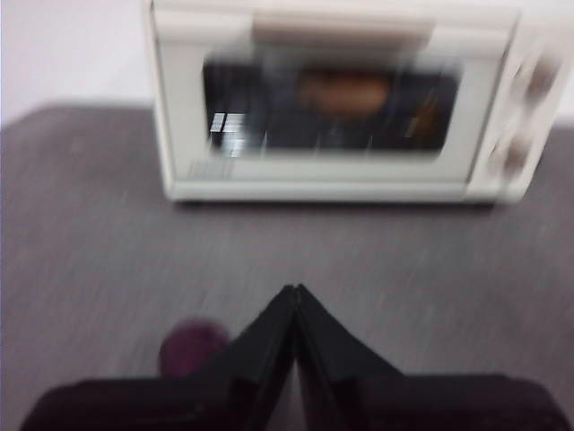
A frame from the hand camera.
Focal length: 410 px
distance from camera to the potato at 343,92?
1: 109.4 inches
2: 55.1 inches
3: 27.8 inches
4: 14.0 inches
Answer: 4: 14.0 inches
Sideways move to line up with the potato at 343,92, please.
1: left by 1.6 inches
2: right by 1.6 inches
Answer: 2: right by 1.6 inches
Quick one: lateral offset from the jaws to the oven at 180,118?
1: left by 4.0 inches
2: right by 4.0 inches
Answer: 1: left by 4.0 inches
Identify whether the end effector should move up or down in the wrist image to point at the oven at 180,118.
1: down
2: up
Answer: 2: up
